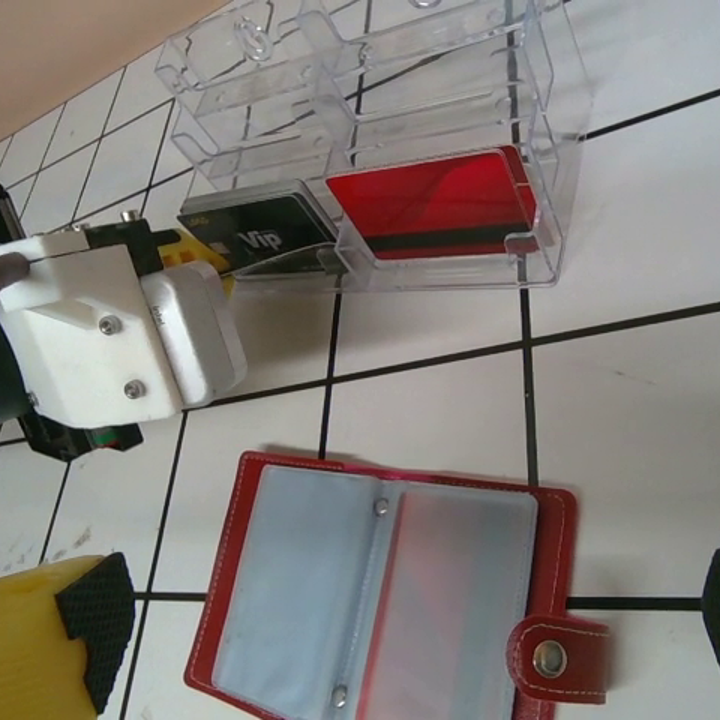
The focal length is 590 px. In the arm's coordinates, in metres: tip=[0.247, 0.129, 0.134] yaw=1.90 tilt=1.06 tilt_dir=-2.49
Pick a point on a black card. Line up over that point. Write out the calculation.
Black card: at (258, 225)
Where the gripper would land: (598, 636)
Offset right in the picture ≈ -0.127 m
Offset up in the picture ≈ 0.192 m
Picture right, in the arm's axes = (cos(yaw), sin(yaw)) = (cos(1.90), sin(1.90)) = (-0.323, 0.946)
Picture up, in the arm's axes = (-sin(yaw), cos(yaw)) = (-0.946, -0.323)
Move = offset right × picture right + offset up × picture up = -0.127 × (-0.323, 0.946) + 0.192 × (-0.946, -0.323) = (-0.141, -0.182) m
New position = tip + move = (0.247, 0.129) + (-0.141, -0.182) = (0.106, -0.053) m
Distance to move = √((-0.141)² + (-0.182)²) = 0.230 m
Lined up to begin with (within 0.02 m)? 0.230 ≥ 0.02, so no
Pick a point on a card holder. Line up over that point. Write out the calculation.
Card holder: at (317, 588)
Where the gripper would land: (598, 636)
Offset right in the picture ≈ -0.107 m
Offset up in the picture ≈ 0.023 m
Picture right, in the arm's axes = (cos(yaw), sin(yaw)) = (cos(1.90), sin(1.90)) = (-0.323, 0.946)
Picture up, in the arm's axes = (-sin(yaw), cos(yaw)) = (-0.946, -0.323)
Move = offset right × picture right + offset up × picture up = -0.107 × (-0.323, 0.946) + 0.023 × (-0.946, -0.323) = (0.013, -0.109) m
New position = tip + move = (0.247, 0.129) + (0.013, -0.109) = (0.260, 0.020) m
Distance to move = √(0.013² + (-0.109)²) = 0.110 m
Lined up to begin with (within 0.02 m)? 0.110 ≥ 0.02, so no
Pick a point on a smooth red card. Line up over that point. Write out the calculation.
Smooth red card: at (434, 201)
Where the gripper would land: (598, 636)
Offset right in the picture ≈ -0.032 m
Offset up in the picture ≈ 0.168 m
Picture right, in the arm's axes = (cos(yaw), sin(yaw)) = (cos(1.90), sin(1.90)) = (-0.323, 0.946)
Picture up, in the arm's axes = (-sin(yaw), cos(yaw)) = (-0.946, -0.323)
Move = offset right × picture right + offset up × picture up = -0.032 × (-0.323, 0.946) + 0.168 × (-0.946, -0.323) = (-0.149, -0.085) m
New position = tip + move = (0.247, 0.129) + (-0.149, -0.085) = (0.098, 0.044) m
Distance to move = √((-0.149)² + (-0.085)²) = 0.172 m
Lined up to begin with (within 0.02 m)? 0.172 ≥ 0.02, so no
